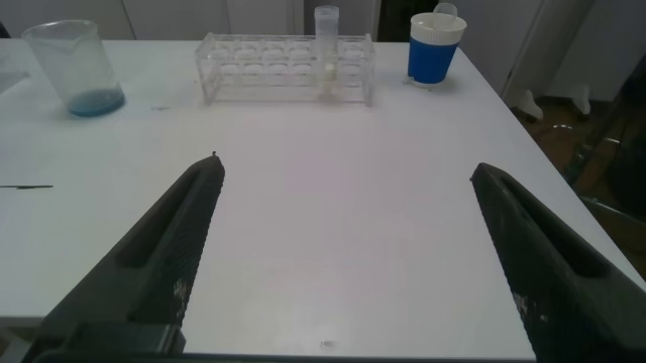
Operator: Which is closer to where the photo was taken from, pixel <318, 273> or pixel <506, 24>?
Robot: Pixel <318, 273>.
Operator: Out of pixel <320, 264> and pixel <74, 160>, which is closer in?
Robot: Pixel <320, 264>.
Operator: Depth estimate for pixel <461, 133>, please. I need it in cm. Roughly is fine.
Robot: Approximately 42 centimetres.
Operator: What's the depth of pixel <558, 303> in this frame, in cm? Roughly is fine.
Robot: Approximately 7 centimetres.
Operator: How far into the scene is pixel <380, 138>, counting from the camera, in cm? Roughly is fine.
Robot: Approximately 41 centimetres.
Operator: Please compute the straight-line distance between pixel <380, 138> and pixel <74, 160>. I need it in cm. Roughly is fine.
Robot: Approximately 36 centimetres.
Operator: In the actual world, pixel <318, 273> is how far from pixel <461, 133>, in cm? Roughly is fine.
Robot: Approximately 27 centimetres.
